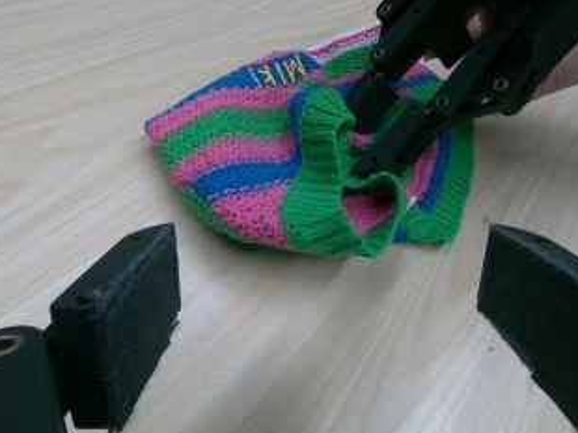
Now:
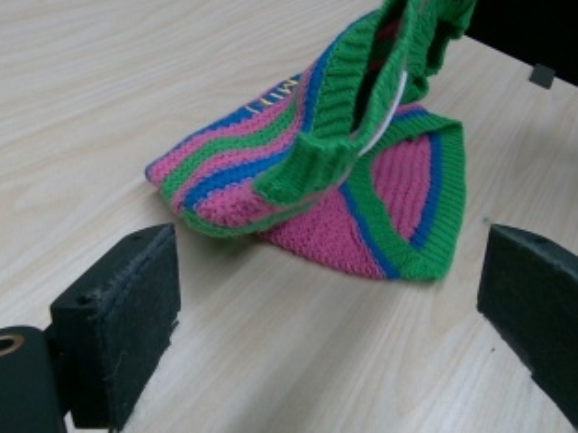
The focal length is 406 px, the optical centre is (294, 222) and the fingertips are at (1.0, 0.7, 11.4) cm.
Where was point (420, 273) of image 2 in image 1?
[429, 236]
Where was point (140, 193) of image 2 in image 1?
[139, 144]
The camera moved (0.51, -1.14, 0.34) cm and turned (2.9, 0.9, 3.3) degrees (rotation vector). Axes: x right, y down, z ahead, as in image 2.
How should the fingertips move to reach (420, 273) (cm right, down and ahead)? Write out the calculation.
Same point in image 1: (429, 236)
Lens distortion: small
Without the rotation = (429, 236) rotated by (-2.9, -0.9, -3.3) degrees = (423, 249)
Parallax in y = 249 - 273 = -24 px
Pixels from centre = 249 - 222 = 27 px
Depth = (focal length × move down - pixels from centre × move ahead) / parallax = (406 × (-1.14) - 27 × 0.34) / (-24) = (-462.84 - 9.18) / (-24) = -472.02 / (-24) = 19.7 cm
Right of the camera = (x - centre x) × depth / focal length = (420 - 294) × 19.7 / 406 = 6.1 cm
Down from the camera = (y - centre y) × depth / focal length = (273 - 222) × 19.7 / 406 = 2.5 cm
From the fingertips = (right, down, depth) - fingertips = (6.1, 2.5, 19.7) - (1.0, 0.7, 11.4) = (5.1, 1.8, 8.3) cm
Would closing now pinch that exact spot? no
